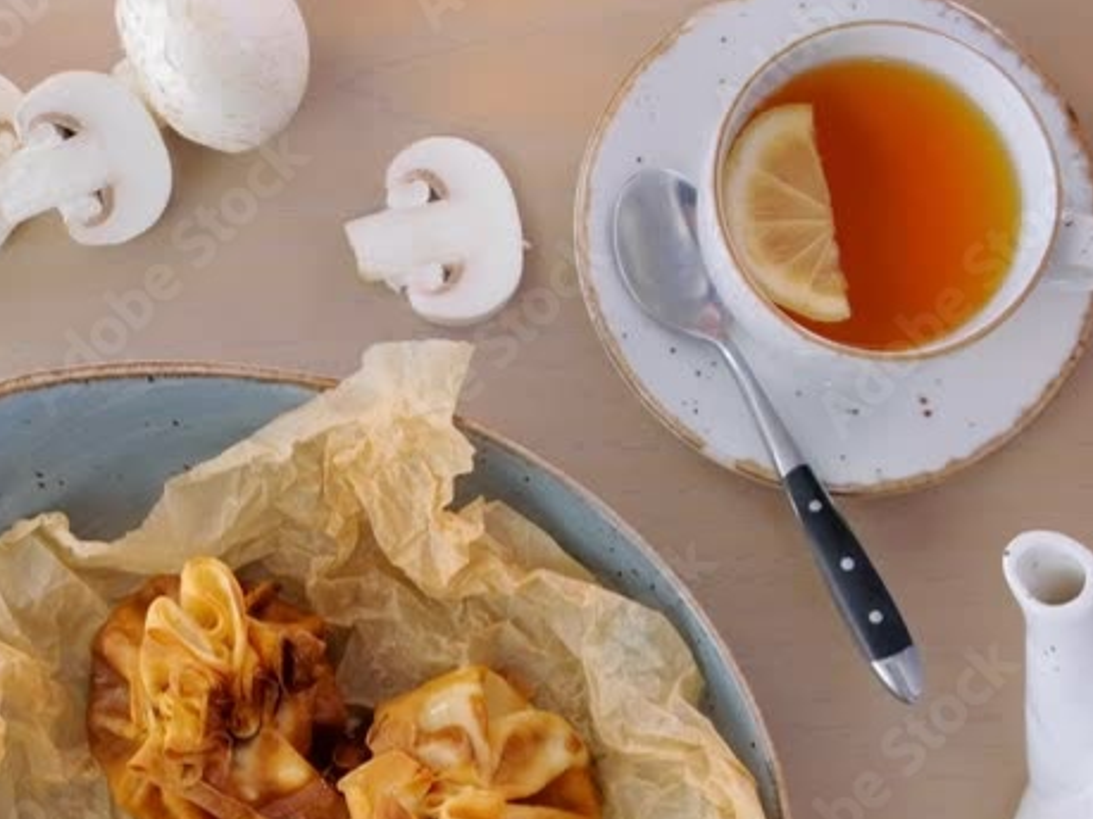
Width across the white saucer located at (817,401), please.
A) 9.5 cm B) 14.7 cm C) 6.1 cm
B)
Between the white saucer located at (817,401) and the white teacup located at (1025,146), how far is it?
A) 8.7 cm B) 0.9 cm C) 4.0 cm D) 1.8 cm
A)
